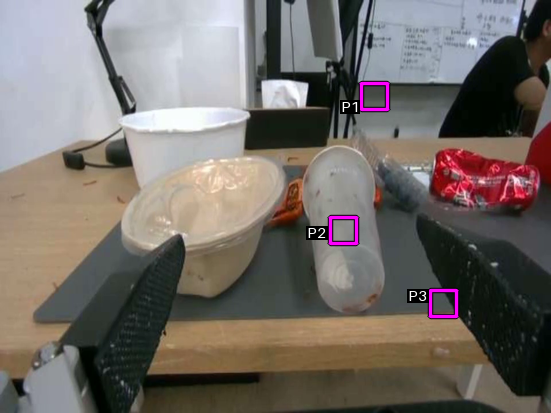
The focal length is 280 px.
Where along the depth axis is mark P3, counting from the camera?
25.5 centimeters.

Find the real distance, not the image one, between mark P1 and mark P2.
278.8 centimeters.

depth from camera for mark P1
272.8 centimeters.

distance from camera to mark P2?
23.7 centimeters.

